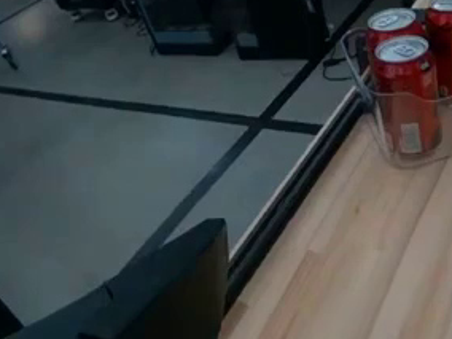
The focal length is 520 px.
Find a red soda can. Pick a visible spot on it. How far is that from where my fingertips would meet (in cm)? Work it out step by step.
Where the fingertips would meet: at (349, 243), depth: about 11.0 cm
Red soda can: at (395, 21), depth: about 57.9 cm
Ahead = object depth - fingertip depth = 57.9 - 11.0 = 46.9 cm
Right of the fingertips: about 9.6 cm
Down from the fingertips: about -16.7 cm
Straight-line distance = sqrt(ahead^2 + right^2 + down^2) = sqrt(46.9^2 + 9.6^2 + (-16.7)^2) = 50.7 cm
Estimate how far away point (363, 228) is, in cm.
52.2
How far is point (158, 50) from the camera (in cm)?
333.3
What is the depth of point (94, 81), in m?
3.214
